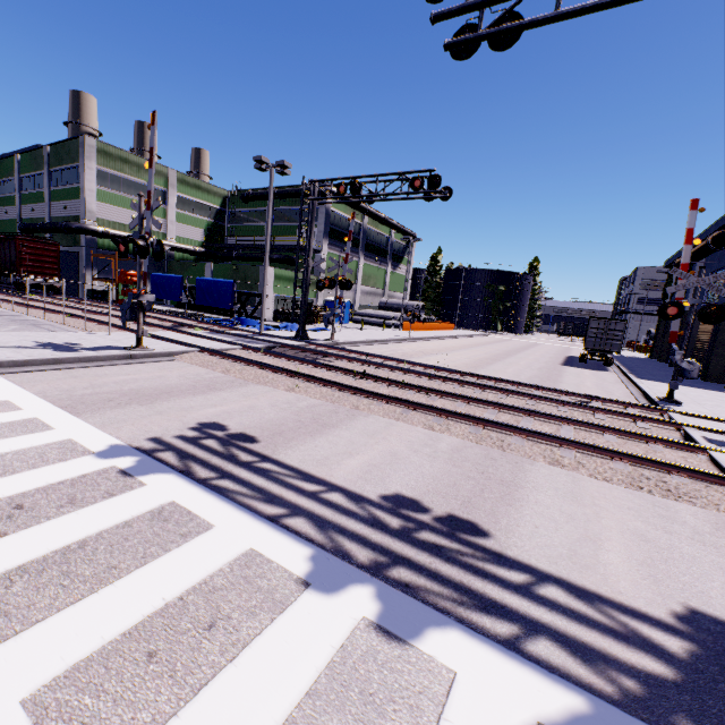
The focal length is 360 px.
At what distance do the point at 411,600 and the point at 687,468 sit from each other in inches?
260

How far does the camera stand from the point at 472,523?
4.78 metres

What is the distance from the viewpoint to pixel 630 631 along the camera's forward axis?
333cm

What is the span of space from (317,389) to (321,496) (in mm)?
5753

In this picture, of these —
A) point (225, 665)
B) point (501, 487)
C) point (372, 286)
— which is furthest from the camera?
point (372, 286)

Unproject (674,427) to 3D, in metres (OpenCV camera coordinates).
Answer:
(8.89, 1.85, 10.32)

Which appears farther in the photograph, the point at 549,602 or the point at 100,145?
the point at 100,145

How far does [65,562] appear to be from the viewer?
11.2 feet

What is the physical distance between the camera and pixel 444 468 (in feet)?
21.0

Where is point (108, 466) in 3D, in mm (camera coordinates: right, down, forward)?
(-3656, 1490, 5211)

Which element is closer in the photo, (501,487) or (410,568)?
(410,568)

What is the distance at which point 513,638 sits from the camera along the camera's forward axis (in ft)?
10.3

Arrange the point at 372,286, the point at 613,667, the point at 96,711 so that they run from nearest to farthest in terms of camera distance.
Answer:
the point at 96,711 → the point at 613,667 → the point at 372,286

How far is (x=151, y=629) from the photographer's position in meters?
2.84

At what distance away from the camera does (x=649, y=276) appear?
2616 inches

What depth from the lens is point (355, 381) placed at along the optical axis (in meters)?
12.3

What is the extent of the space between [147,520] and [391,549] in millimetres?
2787

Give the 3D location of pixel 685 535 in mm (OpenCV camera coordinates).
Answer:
(4538, 2424, 5086)

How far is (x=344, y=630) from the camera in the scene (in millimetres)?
3021

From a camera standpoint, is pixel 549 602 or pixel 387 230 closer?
pixel 549 602

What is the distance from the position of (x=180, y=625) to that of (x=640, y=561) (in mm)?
5053

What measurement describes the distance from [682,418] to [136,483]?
14.5 meters

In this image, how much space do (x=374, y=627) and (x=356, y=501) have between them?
1969 millimetres
